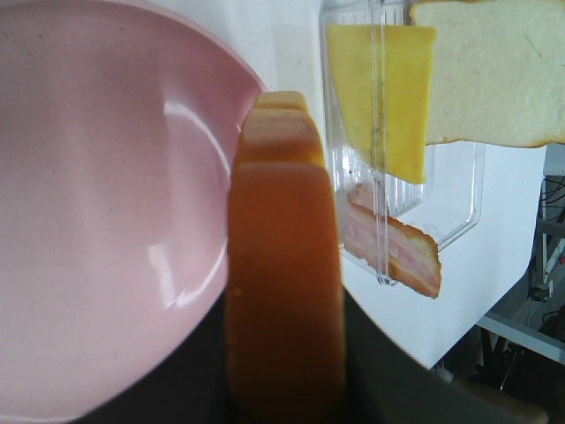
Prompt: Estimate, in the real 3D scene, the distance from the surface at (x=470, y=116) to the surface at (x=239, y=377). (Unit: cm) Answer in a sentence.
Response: That's roughly 31.1 cm.

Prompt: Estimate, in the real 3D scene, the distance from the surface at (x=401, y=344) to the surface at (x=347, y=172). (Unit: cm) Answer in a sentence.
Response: That's roughly 23.6 cm.

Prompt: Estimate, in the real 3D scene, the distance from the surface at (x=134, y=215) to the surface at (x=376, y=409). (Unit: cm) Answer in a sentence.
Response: That's roughly 17.8 cm.

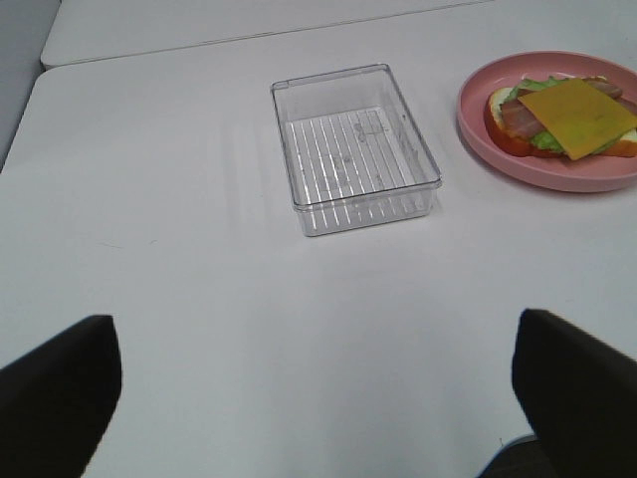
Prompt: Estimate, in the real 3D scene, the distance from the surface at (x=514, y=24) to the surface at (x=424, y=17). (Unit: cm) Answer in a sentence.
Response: That's roughly 12.0 cm.

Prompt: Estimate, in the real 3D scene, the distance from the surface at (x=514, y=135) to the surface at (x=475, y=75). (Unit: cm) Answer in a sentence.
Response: That's roughly 10.5 cm.

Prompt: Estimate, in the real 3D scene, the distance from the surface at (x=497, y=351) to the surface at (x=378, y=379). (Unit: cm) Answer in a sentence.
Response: That's roughly 9.3 cm.

